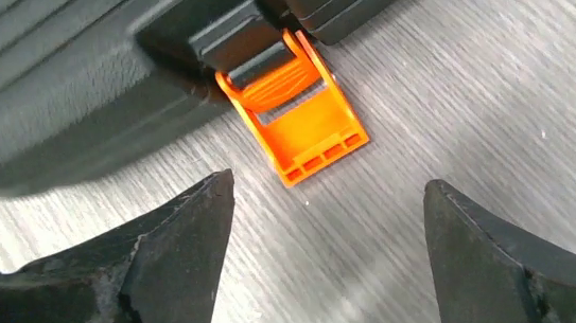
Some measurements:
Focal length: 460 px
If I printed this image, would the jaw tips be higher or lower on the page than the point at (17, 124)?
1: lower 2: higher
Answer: 1
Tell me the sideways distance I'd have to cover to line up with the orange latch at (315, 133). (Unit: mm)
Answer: 5mm left.
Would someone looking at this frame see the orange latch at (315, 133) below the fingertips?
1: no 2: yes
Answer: 1
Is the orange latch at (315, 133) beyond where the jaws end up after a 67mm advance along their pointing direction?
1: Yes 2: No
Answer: 2
